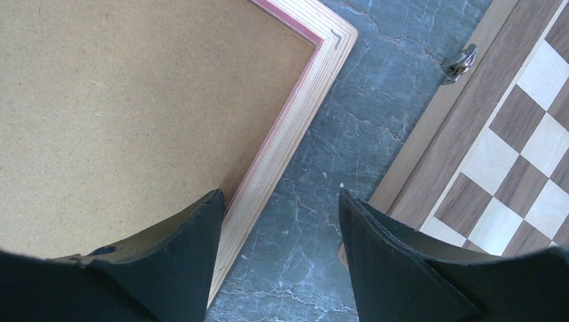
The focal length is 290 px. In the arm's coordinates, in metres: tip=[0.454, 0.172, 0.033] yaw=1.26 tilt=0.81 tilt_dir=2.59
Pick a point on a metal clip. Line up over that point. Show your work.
Metal clip: at (457, 64)
Spot straight below the gripper: (274, 189)
Offset right in the image: about 0.110 m
Offset up in the image: about 0.072 m
Image right, in the arm's axes = (cos(yaw), sin(yaw)) = (cos(1.26), sin(1.26)) = (0.306, 0.952)
Image up, in the arm's axes = (-sin(yaw), cos(yaw)) = (-0.952, 0.306)
Move = offset right * image right + offset up * image up = 0.110 * (0.306, 0.952) + 0.072 * (-0.952, 0.306) = (-0.035, 0.127) m
Target = tip + move = (0.454, 0.172) + (-0.035, 0.127) = (0.419, 0.299) m
Distance to move = sqrt((-0.035)^2 + 0.127^2) = 0.132 m
Lined up before moving (within 0.02 m)? 0.132 >= 0.02, so no
